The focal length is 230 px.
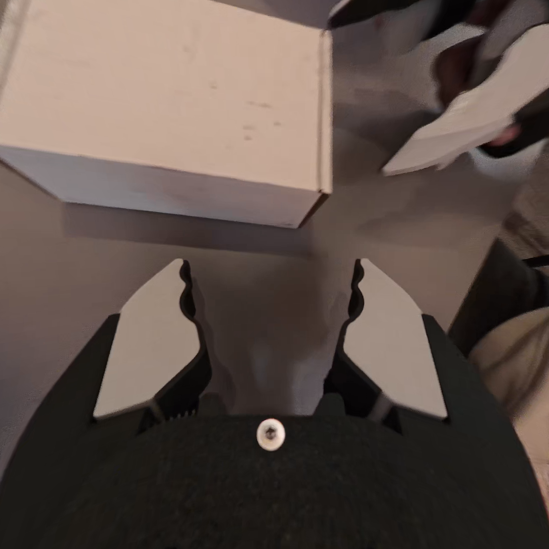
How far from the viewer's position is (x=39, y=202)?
145 mm

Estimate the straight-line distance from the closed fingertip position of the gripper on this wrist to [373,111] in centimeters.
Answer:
17.1

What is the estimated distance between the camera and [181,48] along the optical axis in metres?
0.12

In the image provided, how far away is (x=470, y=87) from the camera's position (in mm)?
167

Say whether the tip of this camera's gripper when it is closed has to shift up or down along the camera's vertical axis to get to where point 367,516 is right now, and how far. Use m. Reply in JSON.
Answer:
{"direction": "down", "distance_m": 0.051}

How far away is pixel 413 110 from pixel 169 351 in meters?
0.28

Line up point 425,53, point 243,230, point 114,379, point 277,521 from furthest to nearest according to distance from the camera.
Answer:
point 425,53
point 243,230
point 114,379
point 277,521

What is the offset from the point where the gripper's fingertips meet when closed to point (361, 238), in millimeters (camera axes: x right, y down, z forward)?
(70, -18, 39)

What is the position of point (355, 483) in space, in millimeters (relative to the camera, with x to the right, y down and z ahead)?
(15, 38, 42)

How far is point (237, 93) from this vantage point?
0.387 feet

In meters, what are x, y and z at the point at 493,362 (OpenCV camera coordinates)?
(0.224, 0.090, 0.235)

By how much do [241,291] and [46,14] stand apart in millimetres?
165

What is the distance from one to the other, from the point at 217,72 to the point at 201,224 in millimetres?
84

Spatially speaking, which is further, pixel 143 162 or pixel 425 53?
pixel 425 53

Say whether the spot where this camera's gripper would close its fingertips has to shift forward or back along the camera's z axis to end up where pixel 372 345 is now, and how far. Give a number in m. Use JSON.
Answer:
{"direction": "back", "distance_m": 0.070}

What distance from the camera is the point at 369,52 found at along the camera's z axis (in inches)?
8.35

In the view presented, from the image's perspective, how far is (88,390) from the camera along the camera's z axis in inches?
2.39

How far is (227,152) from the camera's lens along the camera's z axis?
4.39 inches

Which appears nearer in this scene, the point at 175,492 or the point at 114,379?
the point at 175,492

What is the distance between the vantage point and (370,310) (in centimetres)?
8.7

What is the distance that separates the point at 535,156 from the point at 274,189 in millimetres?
293

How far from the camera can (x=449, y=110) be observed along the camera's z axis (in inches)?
4.59

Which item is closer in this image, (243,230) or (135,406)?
(135,406)

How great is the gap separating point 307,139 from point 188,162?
6.2 centimetres

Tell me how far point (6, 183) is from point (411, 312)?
0.23 m

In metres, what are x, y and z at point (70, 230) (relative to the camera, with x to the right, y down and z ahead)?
(-0.129, -0.028, 0.145)

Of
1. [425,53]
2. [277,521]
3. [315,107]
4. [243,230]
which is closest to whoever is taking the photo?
[277,521]
